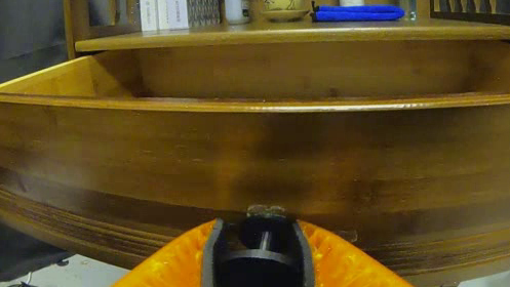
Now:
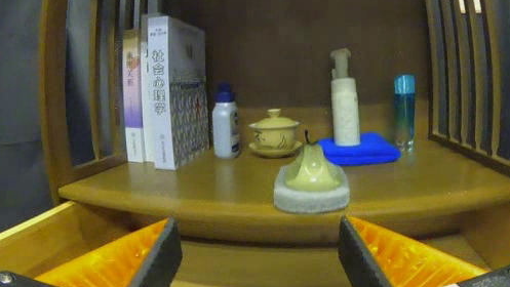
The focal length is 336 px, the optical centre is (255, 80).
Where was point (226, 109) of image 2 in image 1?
out of view
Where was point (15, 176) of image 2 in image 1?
hidden
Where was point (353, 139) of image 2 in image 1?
[357, 3]
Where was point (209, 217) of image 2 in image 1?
[223, 41]
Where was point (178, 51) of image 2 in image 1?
out of view
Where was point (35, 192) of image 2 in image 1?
hidden
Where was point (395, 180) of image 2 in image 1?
[400, 25]
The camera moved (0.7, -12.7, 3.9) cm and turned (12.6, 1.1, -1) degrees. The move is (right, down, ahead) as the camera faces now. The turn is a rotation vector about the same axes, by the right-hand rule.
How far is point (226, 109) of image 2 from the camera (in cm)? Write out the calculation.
Match in image 1: out of view, so can't triangulate
Estimated depth ~ 52.8 cm
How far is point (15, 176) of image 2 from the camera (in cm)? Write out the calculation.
Match in image 1: hidden, so can't triangulate
Estimated depth ~ 74.4 cm
